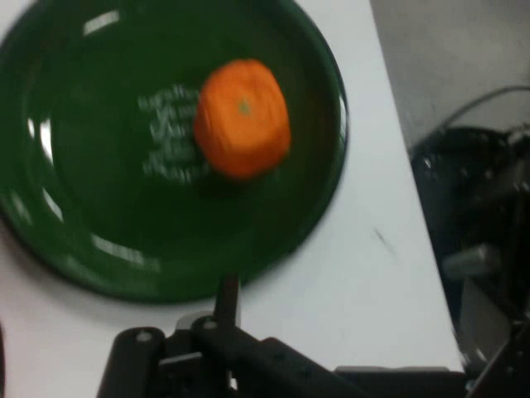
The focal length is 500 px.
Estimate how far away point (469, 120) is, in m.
1.18
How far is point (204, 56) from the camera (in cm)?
34.2
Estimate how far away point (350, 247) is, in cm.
35.1
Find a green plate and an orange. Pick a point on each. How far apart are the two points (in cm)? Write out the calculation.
Green plate: pixel (74, 208), depth: about 30.9 cm
Orange: pixel (242, 118), depth: about 30.4 cm
Offset in the image plane: about 11.7 cm
Depth offset = 30.9 - 30.4 = 0.5 cm
Total distance = sqrt(offset in the image plane^2 + depth offset^2) = sqrt(11.7^2 + 0.5^2) = 11.7 cm
